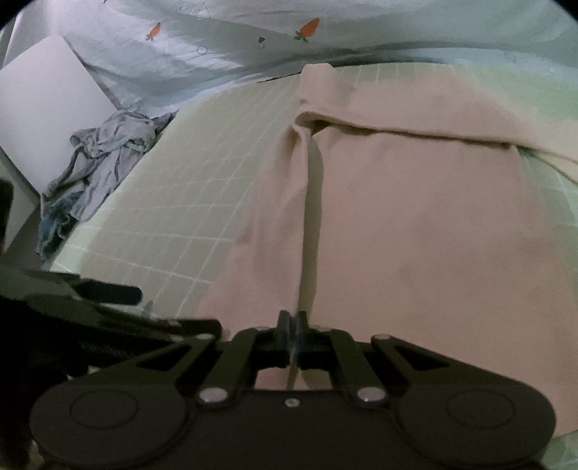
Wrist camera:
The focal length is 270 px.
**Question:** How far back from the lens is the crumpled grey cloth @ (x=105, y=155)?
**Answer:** Approximately 55 cm

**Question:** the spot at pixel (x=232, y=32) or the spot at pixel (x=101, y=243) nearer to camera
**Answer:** The spot at pixel (x=101, y=243)

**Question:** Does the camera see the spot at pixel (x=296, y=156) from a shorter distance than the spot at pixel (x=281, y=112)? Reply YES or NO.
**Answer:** YES

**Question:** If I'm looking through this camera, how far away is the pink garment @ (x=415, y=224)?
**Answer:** Approximately 19 cm

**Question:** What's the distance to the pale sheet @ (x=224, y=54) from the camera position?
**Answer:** Approximately 55 cm

